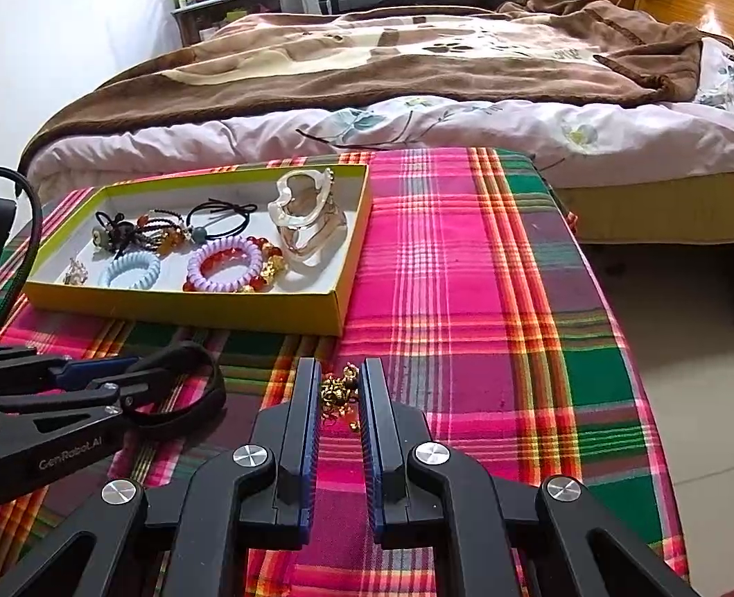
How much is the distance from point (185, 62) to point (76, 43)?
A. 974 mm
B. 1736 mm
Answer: A
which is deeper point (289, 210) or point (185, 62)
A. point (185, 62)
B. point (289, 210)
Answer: A
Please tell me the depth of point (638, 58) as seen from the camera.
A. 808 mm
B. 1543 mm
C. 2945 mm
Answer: A
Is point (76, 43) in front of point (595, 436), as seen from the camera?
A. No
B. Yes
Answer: A
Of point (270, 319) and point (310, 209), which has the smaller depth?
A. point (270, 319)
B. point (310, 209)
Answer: A
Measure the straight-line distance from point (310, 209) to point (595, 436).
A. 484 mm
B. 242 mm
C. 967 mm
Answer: B
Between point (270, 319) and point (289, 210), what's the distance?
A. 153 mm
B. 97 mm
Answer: B
